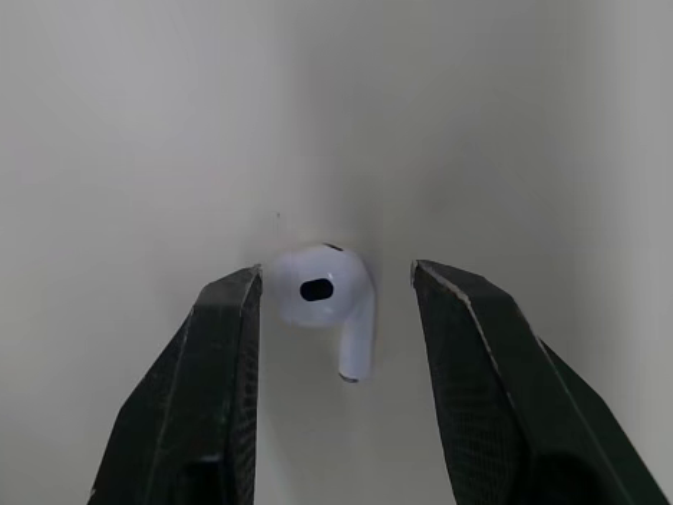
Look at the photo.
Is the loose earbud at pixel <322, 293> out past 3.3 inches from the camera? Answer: Yes.
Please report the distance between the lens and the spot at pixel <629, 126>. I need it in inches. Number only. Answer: 4.4
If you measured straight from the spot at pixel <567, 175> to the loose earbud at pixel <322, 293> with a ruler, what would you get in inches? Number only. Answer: 2.2
